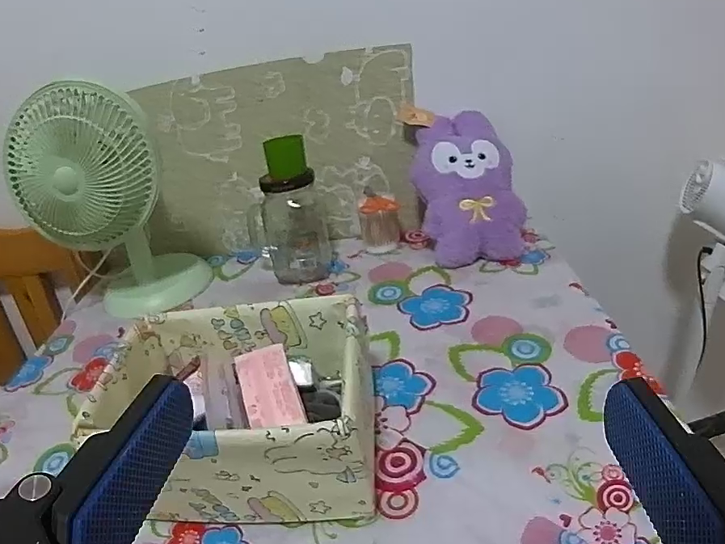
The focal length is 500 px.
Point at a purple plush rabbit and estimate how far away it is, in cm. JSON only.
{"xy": [461, 171], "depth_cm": 63.1}
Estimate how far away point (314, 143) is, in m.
0.71
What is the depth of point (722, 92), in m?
0.72
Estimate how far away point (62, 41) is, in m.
0.61
